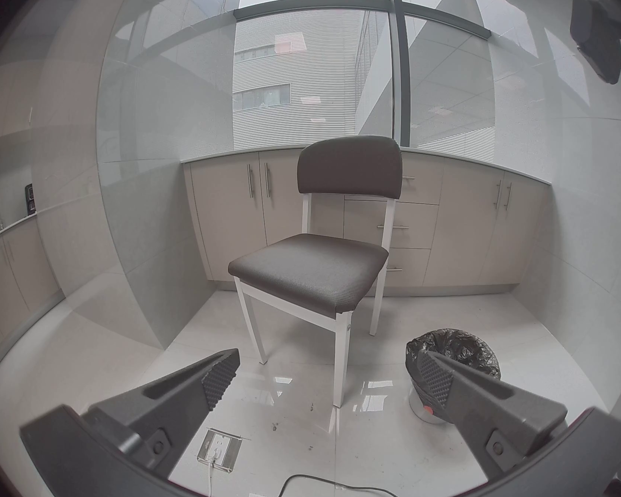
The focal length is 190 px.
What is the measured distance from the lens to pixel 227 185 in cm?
85.7

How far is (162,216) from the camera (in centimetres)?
73.4

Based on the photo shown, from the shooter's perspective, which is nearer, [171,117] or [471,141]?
[171,117]

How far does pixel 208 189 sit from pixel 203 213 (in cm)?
12.7

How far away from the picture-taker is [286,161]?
2.606 ft

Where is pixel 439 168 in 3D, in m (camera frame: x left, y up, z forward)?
(-0.564, 0.362, 0.713)

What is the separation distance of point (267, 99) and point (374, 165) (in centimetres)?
110.1

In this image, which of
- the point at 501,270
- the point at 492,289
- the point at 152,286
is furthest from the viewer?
the point at 492,289

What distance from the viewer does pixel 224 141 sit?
1.175m

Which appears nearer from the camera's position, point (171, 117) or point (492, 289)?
point (171, 117)

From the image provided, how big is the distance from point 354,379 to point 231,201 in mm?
926

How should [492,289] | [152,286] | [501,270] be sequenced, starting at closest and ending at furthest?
[152,286] < [501,270] < [492,289]

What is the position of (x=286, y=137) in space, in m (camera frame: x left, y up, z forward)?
(0.173, 0.772, 1.239)

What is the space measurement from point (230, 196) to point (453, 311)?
4.328 feet

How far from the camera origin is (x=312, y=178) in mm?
700

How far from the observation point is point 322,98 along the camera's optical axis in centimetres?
110.4

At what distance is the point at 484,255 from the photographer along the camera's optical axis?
82.0 cm

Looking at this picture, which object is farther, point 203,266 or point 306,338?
point 203,266

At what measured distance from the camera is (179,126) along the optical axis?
2.466 ft

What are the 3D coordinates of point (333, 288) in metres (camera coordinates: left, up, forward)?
(-0.046, -0.079, 0.378)

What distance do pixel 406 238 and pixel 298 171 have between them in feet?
1.898

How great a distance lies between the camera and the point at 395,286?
3.162 feet

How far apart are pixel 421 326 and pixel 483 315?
432 mm
